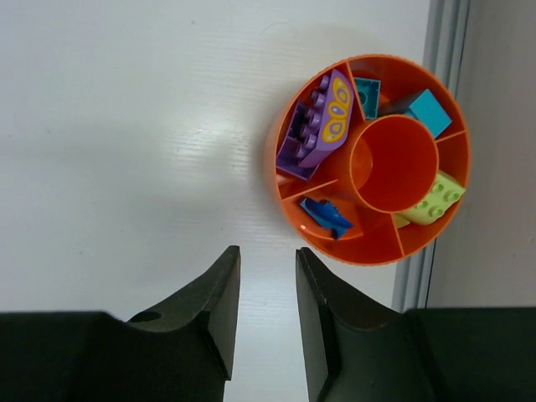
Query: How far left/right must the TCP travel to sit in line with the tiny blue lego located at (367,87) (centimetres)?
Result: 8.4 centimetres to the right
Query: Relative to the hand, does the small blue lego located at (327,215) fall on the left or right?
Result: right
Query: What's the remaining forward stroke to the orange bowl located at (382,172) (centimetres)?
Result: around 12.3 centimetres
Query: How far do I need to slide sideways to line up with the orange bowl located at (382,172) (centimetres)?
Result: 9.6 centimetres to the right
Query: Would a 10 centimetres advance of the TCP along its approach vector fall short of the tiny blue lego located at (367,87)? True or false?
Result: true
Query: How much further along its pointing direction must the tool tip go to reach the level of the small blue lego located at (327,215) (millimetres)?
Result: around 95 millimetres
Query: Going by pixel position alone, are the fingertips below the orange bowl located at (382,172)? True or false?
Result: true
